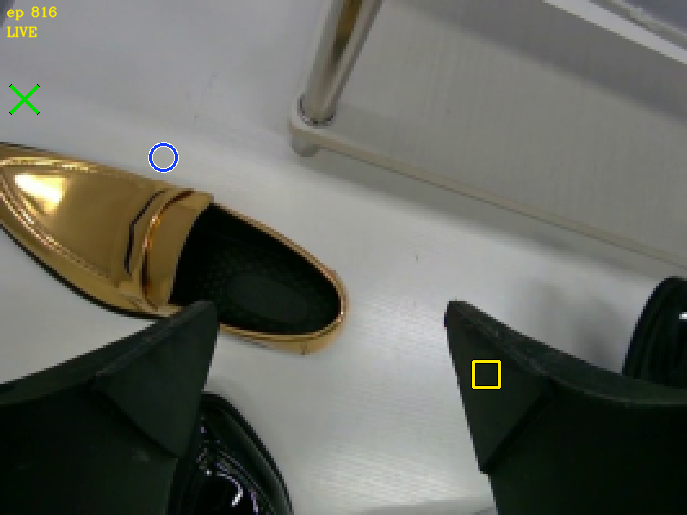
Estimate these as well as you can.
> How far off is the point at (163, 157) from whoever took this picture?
34.8 cm.
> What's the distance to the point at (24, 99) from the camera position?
33.0 cm.
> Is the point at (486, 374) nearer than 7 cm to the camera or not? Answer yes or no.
No.
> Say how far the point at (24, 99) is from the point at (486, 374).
40.1 cm.
